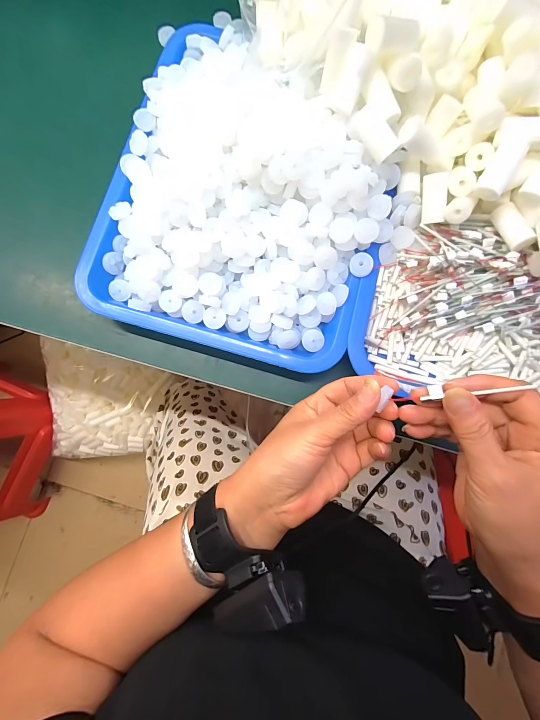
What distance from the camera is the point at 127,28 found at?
40.7 cm

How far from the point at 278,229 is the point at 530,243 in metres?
0.214

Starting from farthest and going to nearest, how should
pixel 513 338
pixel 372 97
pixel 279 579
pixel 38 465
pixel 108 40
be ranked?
pixel 38 465 > pixel 108 40 > pixel 513 338 > pixel 372 97 > pixel 279 579

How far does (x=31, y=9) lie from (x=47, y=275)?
357 millimetres

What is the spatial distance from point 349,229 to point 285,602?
28.4 cm

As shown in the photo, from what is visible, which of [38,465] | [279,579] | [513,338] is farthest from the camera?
[38,465]

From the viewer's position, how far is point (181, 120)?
29.3 cm

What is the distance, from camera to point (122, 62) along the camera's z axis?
40.9 cm

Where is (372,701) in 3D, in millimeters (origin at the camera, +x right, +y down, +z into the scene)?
(65, 216, 197)

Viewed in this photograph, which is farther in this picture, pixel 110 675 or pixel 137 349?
pixel 137 349

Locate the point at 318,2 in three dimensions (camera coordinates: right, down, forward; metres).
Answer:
(0.040, -0.297, 0.259)

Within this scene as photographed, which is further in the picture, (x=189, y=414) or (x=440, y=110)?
(x=189, y=414)

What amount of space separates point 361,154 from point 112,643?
42.1 centimetres

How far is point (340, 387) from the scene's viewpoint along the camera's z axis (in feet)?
0.844

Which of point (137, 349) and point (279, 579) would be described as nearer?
point (279, 579)

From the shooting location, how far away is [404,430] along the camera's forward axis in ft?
0.771

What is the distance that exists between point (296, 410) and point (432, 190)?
0.751 ft

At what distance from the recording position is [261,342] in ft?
0.997

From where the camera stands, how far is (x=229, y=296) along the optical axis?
0.297 m

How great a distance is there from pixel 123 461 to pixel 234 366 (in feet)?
3.042

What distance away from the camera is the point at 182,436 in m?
0.536

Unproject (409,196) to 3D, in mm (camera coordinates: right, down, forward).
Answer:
(127, -149, 284)

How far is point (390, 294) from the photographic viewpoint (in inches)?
11.75
